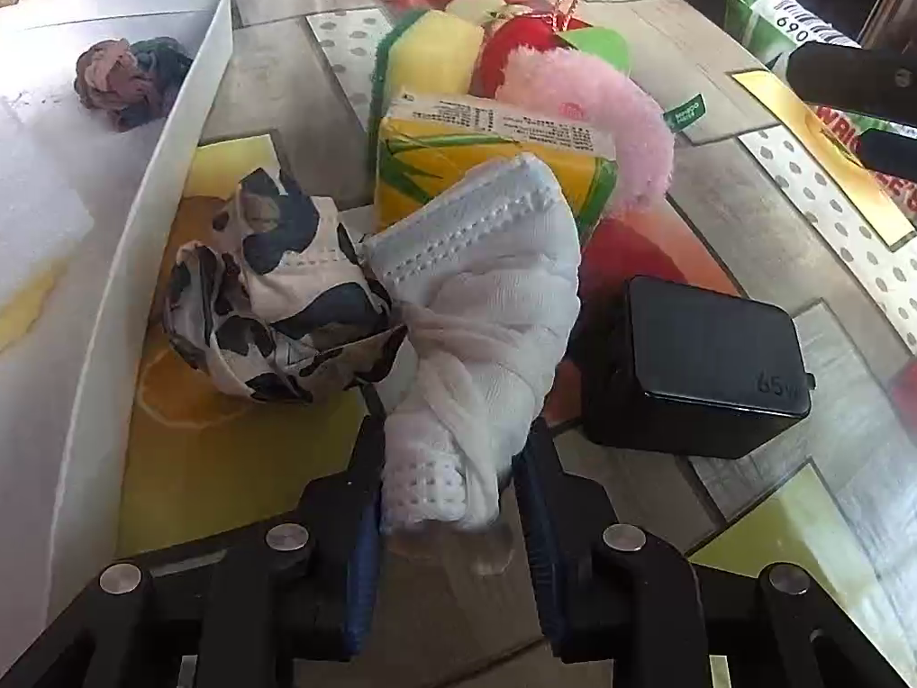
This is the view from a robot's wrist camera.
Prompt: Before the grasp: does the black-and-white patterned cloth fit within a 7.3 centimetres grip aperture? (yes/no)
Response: Yes.

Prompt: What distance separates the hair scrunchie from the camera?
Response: 18.7 centimetres.

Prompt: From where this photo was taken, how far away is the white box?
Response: 14.4 centimetres.

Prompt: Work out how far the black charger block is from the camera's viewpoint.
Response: 14.2 centimetres.

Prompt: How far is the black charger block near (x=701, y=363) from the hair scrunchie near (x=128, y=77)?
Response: 23.5 centimetres.

